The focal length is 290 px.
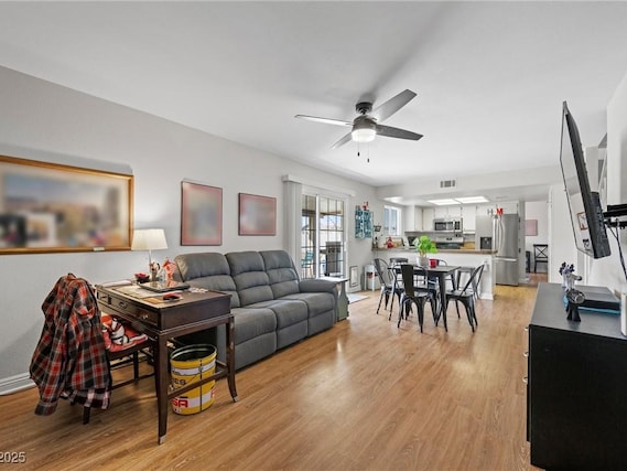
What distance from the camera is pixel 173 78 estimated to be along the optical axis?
2.52 meters

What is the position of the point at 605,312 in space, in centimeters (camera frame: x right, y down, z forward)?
(167, 44, 166)

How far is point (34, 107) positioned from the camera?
252 centimetres

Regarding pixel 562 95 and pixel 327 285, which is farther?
pixel 327 285

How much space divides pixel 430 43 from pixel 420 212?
8.56 metres

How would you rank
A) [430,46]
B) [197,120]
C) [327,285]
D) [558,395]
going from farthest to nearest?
[327,285] → [197,120] → [430,46] → [558,395]

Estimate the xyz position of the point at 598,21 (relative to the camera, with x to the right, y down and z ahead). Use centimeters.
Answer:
(176, -132, 179)

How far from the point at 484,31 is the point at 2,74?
11.8ft

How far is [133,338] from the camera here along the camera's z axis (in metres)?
2.20

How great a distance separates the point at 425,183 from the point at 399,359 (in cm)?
468

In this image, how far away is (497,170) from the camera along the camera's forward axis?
220 inches

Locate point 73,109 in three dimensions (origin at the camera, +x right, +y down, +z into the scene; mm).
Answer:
(-2198, -1150, 2719)

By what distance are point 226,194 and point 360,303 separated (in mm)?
3171

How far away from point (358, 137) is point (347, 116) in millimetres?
396

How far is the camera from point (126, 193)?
9.94ft

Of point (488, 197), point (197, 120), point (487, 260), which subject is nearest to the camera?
point (197, 120)

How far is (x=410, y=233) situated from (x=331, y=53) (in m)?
8.12

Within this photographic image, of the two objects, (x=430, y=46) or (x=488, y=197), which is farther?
(x=488, y=197)

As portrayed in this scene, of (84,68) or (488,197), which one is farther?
(488,197)

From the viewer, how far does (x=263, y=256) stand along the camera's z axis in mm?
4089

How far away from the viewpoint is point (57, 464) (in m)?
1.66

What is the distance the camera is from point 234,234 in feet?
13.5

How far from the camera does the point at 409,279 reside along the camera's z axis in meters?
3.92
